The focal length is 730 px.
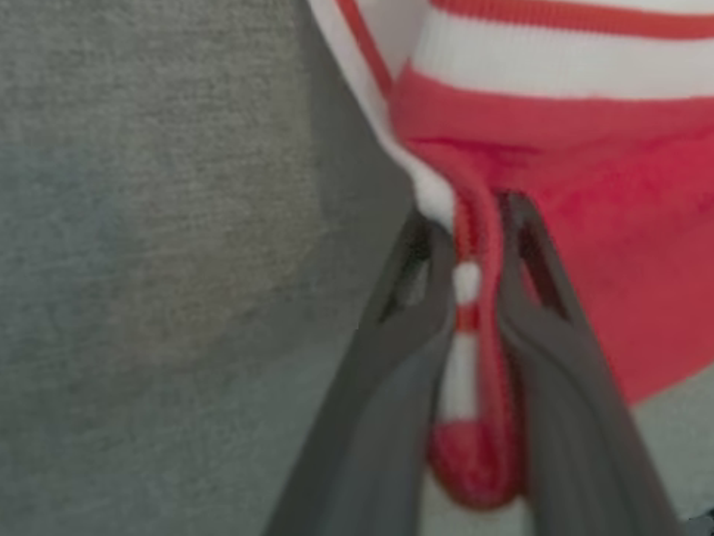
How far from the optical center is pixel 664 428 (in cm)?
16.5

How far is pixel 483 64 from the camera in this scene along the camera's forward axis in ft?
0.318

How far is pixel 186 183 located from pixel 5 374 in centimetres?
3.9

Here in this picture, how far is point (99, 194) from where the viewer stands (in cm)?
11.2

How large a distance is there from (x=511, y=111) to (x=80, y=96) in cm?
6.3

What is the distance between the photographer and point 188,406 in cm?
12.7

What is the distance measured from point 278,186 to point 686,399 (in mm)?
111

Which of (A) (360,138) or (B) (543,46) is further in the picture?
(A) (360,138)

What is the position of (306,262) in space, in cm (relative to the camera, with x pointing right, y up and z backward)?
(-0.8, 0.1, -12.6)

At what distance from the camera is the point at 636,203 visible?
0.140 meters

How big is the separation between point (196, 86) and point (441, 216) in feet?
0.146

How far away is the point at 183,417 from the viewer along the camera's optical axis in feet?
0.417

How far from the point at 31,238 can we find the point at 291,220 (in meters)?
0.038

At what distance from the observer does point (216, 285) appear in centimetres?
12.2

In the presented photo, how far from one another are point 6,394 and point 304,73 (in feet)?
0.218

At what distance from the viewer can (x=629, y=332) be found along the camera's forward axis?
0.149 m

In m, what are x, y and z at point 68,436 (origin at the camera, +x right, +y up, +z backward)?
(-0.044, -0.026, -0.122)

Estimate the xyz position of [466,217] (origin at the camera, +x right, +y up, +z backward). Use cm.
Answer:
(1.5, 0.7, -9.6)

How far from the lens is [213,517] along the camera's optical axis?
13.5 cm
